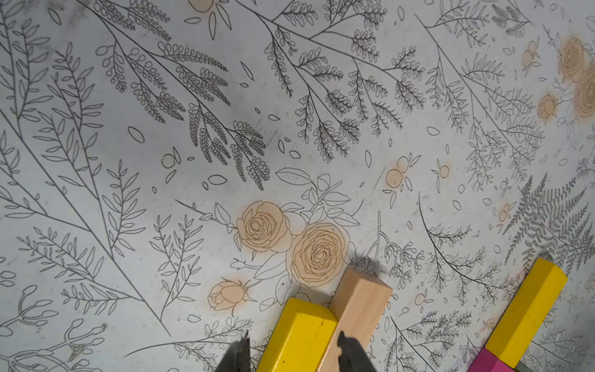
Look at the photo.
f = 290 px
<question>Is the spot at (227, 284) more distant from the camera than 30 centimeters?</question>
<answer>no</answer>
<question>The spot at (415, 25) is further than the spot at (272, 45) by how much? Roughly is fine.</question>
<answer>3 centimeters</answer>
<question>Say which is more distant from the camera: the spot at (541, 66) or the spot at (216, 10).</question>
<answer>the spot at (541, 66)</answer>
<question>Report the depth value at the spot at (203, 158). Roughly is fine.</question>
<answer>14 centimeters</answer>
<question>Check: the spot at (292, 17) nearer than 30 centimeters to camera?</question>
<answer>yes</answer>
